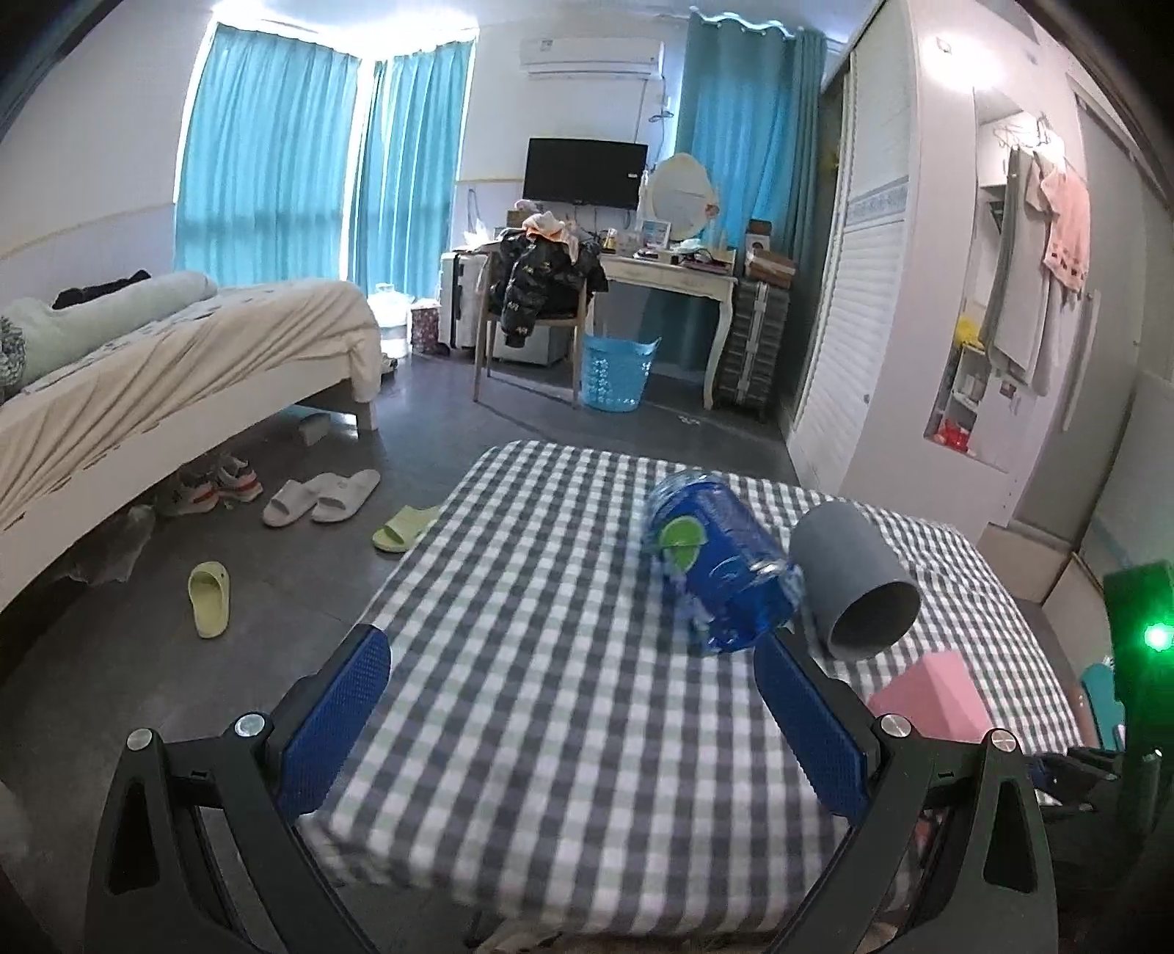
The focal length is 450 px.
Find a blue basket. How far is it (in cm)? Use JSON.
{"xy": [617, 365], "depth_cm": 191.7}
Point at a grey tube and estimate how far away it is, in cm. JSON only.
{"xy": [850, 555], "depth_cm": 24.2}
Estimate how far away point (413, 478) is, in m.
1.348
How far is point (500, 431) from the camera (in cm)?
171.0
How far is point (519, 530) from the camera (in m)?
0.327
